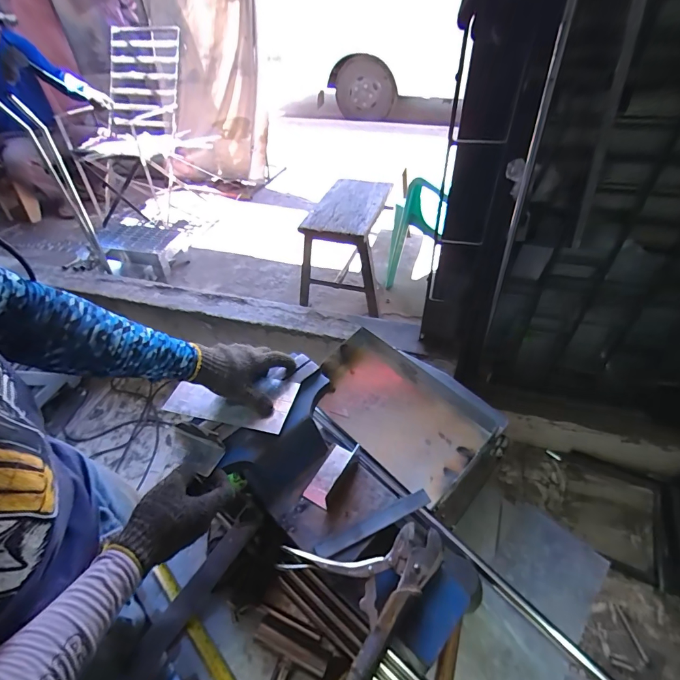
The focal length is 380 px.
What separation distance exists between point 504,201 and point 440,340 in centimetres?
54.3

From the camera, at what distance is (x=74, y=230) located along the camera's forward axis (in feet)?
6.512

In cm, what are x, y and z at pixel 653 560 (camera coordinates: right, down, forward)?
(93.1, 65.6, 111.8)

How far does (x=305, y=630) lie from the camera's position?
1.979ft

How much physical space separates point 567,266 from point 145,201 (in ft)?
7.221

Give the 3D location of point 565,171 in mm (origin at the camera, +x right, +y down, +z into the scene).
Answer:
(532, -398, 888)

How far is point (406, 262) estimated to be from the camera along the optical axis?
1.848 meters

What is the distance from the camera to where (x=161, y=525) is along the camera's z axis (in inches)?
17.15

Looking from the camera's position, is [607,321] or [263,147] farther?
[263,147]

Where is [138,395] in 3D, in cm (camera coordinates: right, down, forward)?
(-85.5, 23.6, 159.5)

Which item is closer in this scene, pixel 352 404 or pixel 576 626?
pixel 576 626

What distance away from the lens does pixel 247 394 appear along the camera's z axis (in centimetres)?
58.2

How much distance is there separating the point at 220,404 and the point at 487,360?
987 mm

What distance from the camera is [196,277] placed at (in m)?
1.767

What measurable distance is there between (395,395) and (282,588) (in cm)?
43.0

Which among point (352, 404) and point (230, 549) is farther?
point (352, 404)

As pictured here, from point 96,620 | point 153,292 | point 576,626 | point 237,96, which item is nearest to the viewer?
point 96,620

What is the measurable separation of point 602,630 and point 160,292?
1791 mm

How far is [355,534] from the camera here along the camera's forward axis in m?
0.538

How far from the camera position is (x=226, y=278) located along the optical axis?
5.710 feet

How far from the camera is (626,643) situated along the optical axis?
0.975 m

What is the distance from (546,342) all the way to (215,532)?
1056mm

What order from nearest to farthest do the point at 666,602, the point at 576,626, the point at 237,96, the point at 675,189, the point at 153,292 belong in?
the point at 576,626 < the point at 675,189 < the point at 666,602 < the point at 153,292 < the point at 237,96
